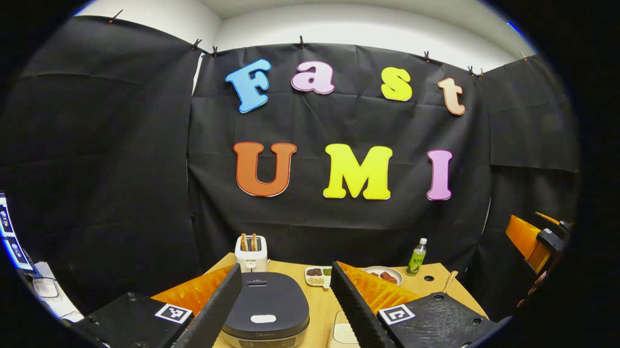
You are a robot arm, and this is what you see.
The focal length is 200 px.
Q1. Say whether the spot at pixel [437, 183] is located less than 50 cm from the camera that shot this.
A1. No

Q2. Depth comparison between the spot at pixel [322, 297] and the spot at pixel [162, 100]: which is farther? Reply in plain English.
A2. Comparing the spot at pixel [162, 100] and the spot at pixel [322, 297], the more distant object is the spot at pixel [162, 100].

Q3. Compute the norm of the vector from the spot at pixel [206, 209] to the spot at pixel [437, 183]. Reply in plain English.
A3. The estimated distance from the spot at pixel [437, 183] to the spot at pixel [206, 209] is 120.2 cm.

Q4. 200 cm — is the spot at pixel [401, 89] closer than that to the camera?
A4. Yes

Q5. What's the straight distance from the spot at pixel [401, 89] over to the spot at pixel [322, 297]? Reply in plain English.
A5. As the crow flies, the spot at pixel [401, 89] to the spot at pixel [322, 297] is 113.3 cm.

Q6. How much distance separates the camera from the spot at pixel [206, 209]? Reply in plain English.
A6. The spot at pixel [206, 209] lies at roughly 92.4 cm from the camera.

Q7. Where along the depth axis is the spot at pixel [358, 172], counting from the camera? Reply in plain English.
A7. Along the camera's viewing axis, the spot at pixel [358, 172] is 92.4 cm out.

